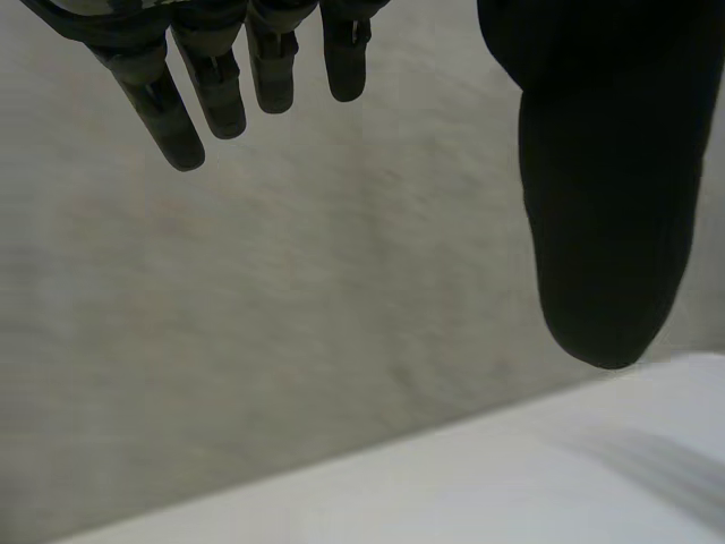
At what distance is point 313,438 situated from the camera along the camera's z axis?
68.9 centimetres

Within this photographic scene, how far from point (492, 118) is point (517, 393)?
1.558ft

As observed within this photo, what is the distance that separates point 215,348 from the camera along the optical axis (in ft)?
2.134

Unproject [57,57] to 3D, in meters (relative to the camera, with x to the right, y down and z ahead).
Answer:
(-0.409, -0.292, 0.589)

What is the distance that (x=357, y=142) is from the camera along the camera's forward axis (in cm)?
69.3

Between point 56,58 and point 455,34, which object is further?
point 455,34

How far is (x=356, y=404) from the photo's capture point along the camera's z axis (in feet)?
2.311

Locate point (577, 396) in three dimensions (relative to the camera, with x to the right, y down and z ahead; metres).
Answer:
(0.368, 0.207, 0.761)

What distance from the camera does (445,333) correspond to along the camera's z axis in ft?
2.421

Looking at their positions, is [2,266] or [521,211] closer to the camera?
[2,266]

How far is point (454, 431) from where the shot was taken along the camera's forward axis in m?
0.712

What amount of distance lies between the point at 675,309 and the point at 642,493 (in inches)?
19.89

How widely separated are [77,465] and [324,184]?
20.87 inches

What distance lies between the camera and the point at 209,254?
2.113ft

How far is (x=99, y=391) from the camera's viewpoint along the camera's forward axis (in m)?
0.614

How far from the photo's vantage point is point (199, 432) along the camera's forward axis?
0.648 m

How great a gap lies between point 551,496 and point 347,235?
1.442 feet

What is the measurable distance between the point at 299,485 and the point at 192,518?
14.8cm

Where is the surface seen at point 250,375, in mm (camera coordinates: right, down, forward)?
(-168, 149, 664)

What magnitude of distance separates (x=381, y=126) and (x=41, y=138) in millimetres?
474

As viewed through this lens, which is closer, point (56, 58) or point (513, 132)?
point (56, 58)
